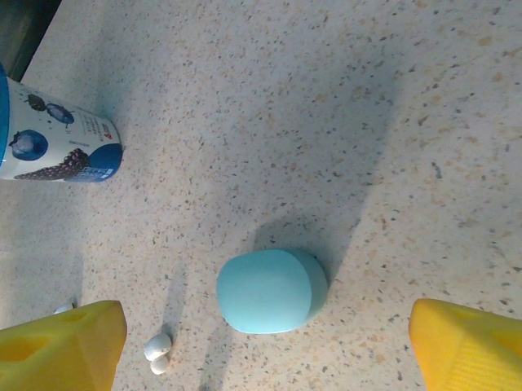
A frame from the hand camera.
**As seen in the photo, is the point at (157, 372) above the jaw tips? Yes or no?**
no

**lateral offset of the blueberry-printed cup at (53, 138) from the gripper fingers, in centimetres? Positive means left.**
15.9

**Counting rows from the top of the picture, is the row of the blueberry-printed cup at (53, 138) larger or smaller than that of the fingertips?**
smaller

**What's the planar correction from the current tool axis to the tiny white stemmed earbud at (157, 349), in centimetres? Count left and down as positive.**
(7.4, 11.8)

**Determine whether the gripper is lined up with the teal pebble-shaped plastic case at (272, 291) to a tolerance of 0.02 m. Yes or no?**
no

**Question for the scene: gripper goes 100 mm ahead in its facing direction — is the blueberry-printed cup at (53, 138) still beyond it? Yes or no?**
yes

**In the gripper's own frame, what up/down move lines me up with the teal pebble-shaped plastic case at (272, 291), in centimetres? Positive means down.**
3.5

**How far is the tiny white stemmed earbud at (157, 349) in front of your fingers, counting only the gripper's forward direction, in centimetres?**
8.2

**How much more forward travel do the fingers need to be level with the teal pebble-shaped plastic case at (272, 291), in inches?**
2.0

